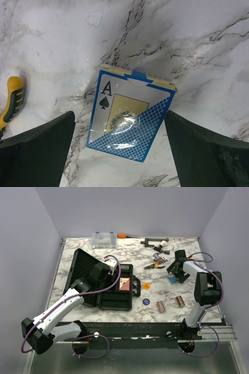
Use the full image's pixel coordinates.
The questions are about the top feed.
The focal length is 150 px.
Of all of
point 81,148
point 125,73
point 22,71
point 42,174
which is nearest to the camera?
point 42,174

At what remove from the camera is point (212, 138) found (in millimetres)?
79

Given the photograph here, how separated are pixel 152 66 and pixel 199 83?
0.047 meters

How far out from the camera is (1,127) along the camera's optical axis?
6.99 inches

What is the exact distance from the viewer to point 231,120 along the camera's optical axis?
0.503ft

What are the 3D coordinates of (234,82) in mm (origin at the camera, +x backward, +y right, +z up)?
(-137, 99, 11)

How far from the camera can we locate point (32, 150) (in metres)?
0.082

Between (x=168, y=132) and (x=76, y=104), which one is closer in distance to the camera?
(x=168, y=132)

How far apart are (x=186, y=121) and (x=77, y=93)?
11.0 cm

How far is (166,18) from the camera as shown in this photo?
122mm

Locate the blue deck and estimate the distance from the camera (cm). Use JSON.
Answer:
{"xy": [124, 124], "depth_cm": 14.3}

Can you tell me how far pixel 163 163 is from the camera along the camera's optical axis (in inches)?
7.44

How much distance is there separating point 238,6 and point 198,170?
0.120 m

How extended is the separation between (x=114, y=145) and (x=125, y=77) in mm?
73

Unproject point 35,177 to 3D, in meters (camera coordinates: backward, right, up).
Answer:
(-0.084, -0.050, -0.046)

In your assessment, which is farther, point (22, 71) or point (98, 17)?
point (22, 71)

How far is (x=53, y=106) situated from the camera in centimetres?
17.1

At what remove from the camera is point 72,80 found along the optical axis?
0.155 m
